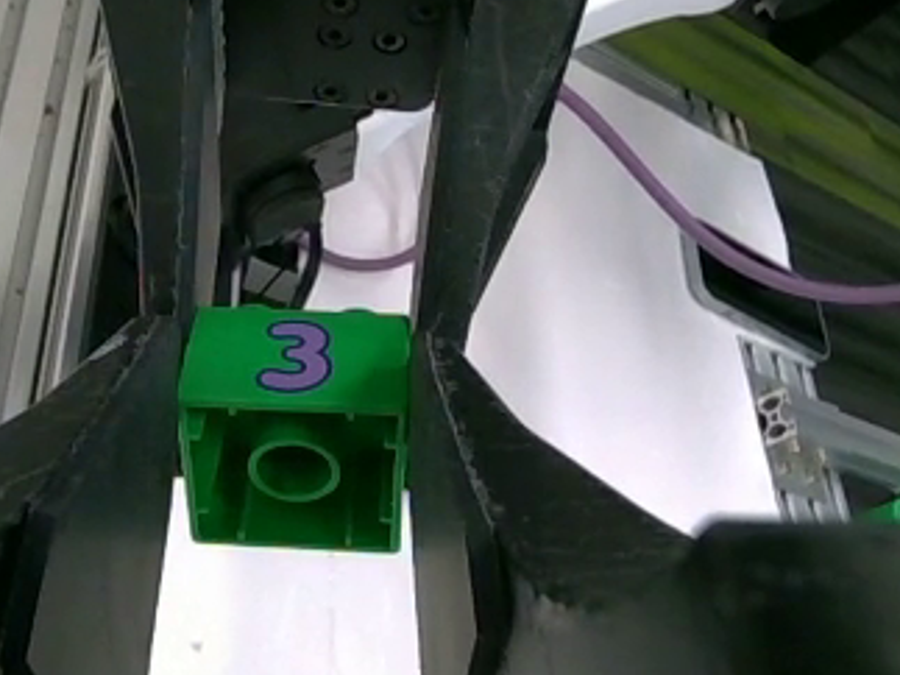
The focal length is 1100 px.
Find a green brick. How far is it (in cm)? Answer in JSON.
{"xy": [293, 397], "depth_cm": 14.7}
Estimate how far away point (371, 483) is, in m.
0.156
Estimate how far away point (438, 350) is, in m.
0.132
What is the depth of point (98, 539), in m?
0.098
